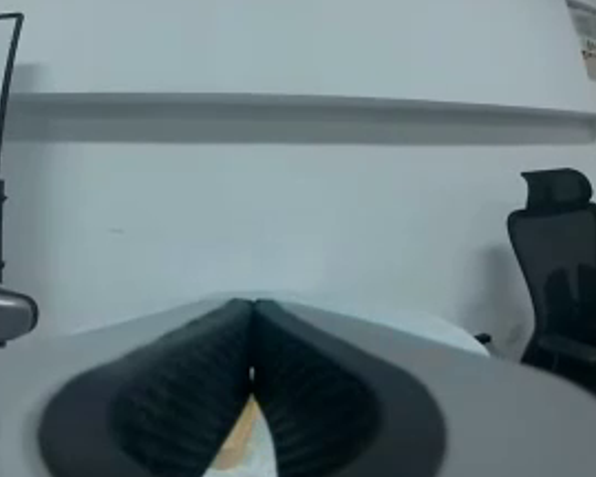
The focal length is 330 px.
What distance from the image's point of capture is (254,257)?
1319 millimetres

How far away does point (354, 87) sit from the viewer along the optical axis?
1185 millimetres

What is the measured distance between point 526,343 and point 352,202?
131.3 cm

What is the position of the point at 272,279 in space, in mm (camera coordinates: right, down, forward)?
(-97, 161, 1345)

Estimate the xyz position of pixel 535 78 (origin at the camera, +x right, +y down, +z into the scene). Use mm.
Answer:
(1265, -733, 1434)

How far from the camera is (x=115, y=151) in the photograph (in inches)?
44.84

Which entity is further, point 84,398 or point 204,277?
point 204,277

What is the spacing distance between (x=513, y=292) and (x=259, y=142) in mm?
1488

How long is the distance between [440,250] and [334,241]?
517 millimetres

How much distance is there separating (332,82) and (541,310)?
1.161 m

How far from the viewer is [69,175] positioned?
110.5 centimetres

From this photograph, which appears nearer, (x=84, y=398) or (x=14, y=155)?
(x=84, y=398)

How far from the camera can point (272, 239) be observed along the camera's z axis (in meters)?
1.327

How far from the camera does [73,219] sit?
113.2 cm

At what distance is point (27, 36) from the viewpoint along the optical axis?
85.5 cm

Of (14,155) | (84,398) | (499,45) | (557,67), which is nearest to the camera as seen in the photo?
(84,398)

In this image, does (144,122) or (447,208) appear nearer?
(144,122)

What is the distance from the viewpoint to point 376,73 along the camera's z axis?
120.5 centimetres

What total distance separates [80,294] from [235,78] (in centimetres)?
102.5

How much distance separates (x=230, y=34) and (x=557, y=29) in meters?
1.916

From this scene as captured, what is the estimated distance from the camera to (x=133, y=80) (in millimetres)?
984

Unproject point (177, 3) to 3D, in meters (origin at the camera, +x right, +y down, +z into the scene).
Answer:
(-0.447, -0.865, 0.984)

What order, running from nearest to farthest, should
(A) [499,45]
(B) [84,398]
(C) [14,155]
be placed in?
(B) [84,398] < (C) [14,155] < (A) [499,45]
